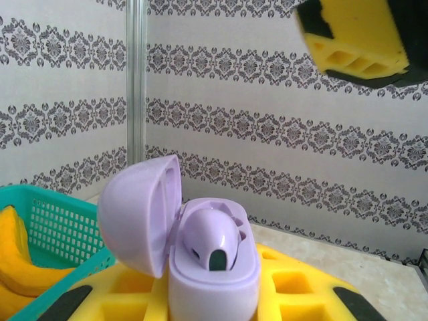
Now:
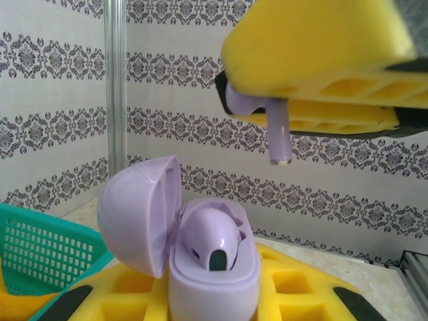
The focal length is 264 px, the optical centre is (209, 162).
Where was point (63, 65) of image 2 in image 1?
[86, 55]
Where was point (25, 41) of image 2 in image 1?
[52, 31]
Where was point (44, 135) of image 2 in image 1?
[68, 122]
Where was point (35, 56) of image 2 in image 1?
[61, 46]
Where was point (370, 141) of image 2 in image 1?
[390, 135]
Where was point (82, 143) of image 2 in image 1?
[103, 131]
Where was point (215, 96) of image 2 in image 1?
[233, 88]
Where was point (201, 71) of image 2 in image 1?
[219, 63]
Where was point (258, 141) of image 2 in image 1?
[274, 133]
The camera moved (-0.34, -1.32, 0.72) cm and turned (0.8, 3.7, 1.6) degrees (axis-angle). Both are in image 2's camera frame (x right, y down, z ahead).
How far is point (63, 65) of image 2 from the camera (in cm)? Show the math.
Match in image 1: (86, 55)
Lens distortion: small
Corrected for the turn = (86, 55) rotated by (-0.8, -3.7, -1.6) degrees = (62, 60)
Parallax in y = 60 - 65 = -5 px, too small to triangulate
Depth ≈ 53.2 cm
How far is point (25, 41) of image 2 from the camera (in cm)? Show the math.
Match in image 1: (52, 31)
Lens distortion: small
Corrected for the turn = (52, 31) rotated by (-0.8, -3.7, -1.6) degrees = (25, 35)
Parallax in y = 35 - 41 = -6 px, too small to triangulate
Depth ≈ 45.3 cm
